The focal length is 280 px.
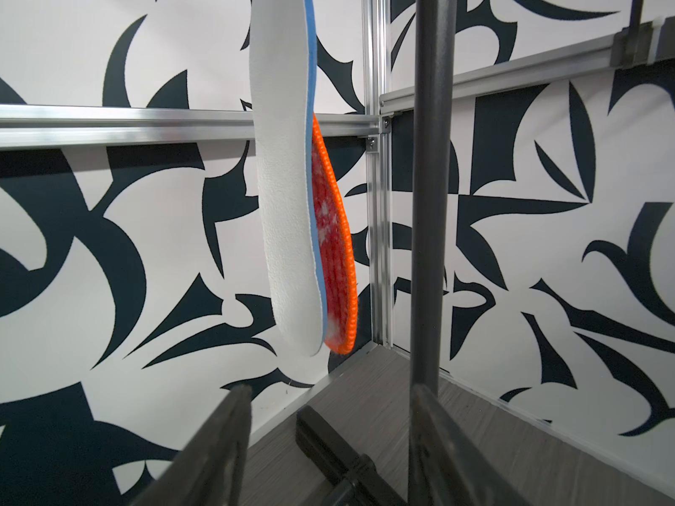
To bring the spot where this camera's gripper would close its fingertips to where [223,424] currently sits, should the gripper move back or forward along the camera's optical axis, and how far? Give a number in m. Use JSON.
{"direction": "back", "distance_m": 0.022}

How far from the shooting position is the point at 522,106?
387mm

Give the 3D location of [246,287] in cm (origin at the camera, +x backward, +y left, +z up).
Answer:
(-40.4, 13.3, -4.6)

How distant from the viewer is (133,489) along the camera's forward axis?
32.8cm

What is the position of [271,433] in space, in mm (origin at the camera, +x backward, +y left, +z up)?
(-419, 99, -248)

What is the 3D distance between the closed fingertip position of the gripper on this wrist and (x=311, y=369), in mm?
454

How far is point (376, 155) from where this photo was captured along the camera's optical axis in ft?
1.75

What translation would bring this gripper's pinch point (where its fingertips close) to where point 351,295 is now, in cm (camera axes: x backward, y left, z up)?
(-6.3, -1.2, 2.5)

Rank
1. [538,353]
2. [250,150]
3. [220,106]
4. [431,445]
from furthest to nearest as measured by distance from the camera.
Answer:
[538,353], [250,150], [220,106], [431,445]

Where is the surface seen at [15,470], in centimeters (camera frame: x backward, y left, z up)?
(-25.4, 30.0, -18.9)

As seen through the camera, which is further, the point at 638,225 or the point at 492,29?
the point at 492,29

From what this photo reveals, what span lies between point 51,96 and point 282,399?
46.5cm

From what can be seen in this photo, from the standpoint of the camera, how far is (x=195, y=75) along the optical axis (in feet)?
1.01

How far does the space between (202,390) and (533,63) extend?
1.856 feet

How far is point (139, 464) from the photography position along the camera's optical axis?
12.98 inches

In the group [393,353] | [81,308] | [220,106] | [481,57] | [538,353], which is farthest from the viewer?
[393,353]

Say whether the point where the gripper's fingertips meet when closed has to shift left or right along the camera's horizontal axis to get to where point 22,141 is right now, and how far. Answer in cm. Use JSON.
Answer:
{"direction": "left", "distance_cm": 23.9}

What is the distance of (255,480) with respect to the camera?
1.178 feet

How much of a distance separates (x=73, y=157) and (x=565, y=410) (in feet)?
2.26

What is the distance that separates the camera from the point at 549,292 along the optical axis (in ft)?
1.38

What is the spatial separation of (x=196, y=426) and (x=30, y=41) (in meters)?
0.42

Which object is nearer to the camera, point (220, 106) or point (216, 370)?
point (220, 106)

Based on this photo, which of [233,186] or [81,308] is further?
[233,186]

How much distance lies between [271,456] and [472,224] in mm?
439

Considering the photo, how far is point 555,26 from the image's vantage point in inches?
13.41

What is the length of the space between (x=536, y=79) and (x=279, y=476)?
55.7 cm

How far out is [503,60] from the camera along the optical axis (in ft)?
1.26
